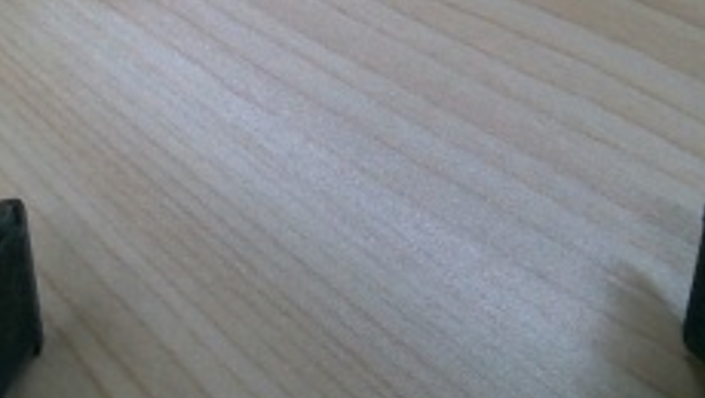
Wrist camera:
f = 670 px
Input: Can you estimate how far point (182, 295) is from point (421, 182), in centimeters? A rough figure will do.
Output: 4
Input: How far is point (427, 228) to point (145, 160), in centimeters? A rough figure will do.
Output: 5
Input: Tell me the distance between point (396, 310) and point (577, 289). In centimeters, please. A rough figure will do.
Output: 3
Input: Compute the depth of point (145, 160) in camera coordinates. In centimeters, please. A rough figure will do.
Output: 11
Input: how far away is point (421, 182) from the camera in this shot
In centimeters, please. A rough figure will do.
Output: 11
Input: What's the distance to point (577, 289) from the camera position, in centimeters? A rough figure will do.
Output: 10
